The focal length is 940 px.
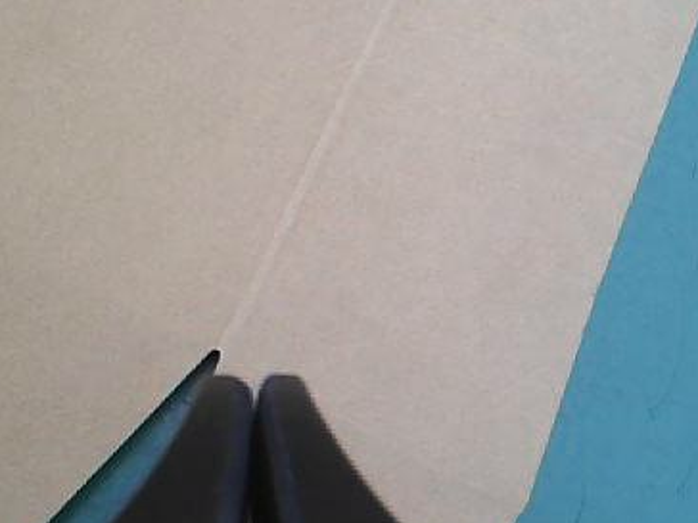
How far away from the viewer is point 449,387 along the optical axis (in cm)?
29.9

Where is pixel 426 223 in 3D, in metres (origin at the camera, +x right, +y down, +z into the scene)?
(0.025, -0.013, 0.311)

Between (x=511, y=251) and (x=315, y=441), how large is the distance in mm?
219

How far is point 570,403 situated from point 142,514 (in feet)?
0.77

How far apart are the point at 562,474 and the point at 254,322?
102 millimetres

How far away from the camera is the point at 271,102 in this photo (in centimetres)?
31.4

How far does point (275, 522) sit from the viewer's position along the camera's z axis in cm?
8.9

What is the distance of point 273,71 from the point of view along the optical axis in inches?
12.47

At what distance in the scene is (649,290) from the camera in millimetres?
317

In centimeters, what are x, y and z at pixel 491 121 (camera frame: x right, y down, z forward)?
(4.8, -4.7, 32.3)

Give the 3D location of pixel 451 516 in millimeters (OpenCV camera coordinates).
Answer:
(29, 74, 289)

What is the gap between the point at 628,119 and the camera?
0.33m

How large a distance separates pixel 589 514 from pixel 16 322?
0.591 ft

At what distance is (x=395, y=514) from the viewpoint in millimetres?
286

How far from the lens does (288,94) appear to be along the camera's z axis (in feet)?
1.04

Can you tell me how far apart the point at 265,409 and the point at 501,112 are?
234 millimetres

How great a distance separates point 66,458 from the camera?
27.5 centimetres

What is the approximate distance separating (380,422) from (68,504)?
95 millimetres
